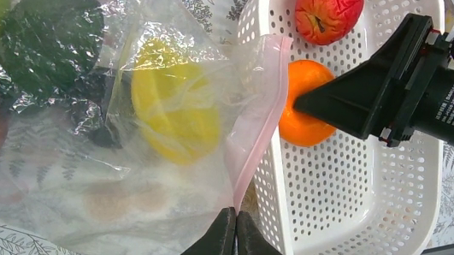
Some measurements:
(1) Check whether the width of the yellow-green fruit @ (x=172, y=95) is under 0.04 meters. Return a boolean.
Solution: False
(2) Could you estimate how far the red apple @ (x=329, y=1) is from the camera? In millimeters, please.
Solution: 315
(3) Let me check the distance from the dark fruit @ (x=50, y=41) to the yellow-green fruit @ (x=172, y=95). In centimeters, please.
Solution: 9.7
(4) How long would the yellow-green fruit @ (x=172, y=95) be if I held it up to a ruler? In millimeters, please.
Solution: 94
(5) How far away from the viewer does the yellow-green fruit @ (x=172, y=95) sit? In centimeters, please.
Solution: 23.4
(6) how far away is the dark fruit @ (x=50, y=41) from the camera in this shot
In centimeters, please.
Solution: 23.8
